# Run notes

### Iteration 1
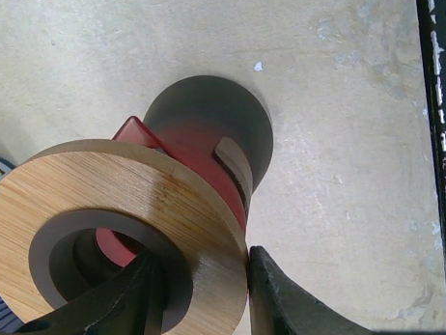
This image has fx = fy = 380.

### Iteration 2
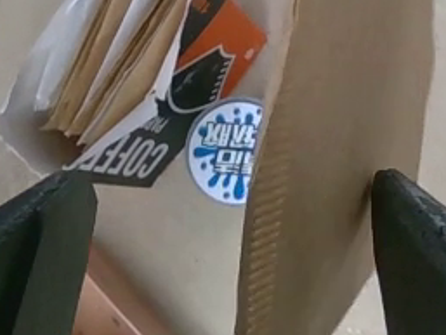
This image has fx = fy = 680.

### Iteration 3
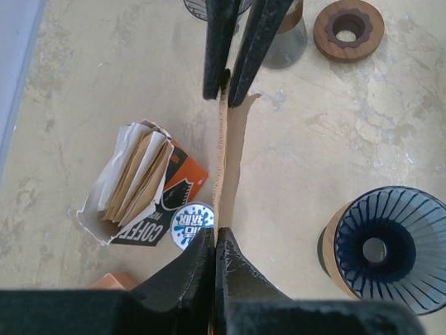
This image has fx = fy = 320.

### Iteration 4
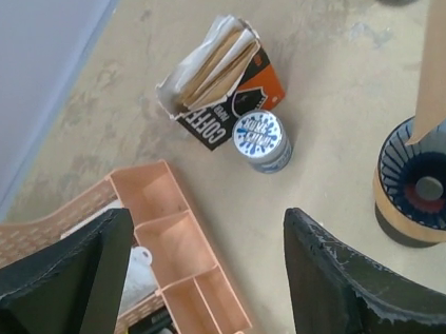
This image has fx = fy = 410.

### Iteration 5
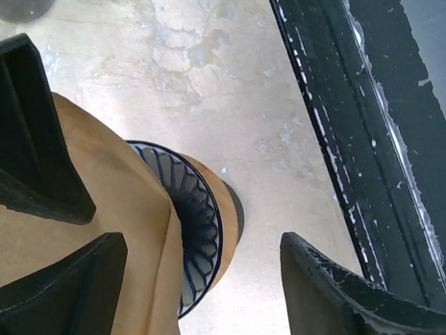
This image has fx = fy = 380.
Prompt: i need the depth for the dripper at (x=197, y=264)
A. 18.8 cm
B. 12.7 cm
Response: A

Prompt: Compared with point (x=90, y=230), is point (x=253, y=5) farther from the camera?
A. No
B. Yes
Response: B

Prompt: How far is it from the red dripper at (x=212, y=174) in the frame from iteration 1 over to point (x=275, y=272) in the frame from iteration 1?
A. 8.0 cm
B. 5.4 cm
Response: B

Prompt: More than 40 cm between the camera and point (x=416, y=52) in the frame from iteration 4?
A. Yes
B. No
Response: A

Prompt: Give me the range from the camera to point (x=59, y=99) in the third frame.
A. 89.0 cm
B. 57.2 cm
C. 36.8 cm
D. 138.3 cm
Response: B

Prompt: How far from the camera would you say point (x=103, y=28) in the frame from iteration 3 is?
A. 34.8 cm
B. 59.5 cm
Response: B

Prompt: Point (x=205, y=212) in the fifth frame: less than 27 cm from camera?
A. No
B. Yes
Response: B

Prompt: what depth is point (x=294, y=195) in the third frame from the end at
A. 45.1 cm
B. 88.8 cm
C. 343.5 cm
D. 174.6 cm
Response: A

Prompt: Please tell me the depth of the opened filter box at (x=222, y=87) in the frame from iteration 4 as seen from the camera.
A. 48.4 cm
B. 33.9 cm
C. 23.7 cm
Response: A

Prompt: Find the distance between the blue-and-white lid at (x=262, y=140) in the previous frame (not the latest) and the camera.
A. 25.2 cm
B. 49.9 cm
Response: B

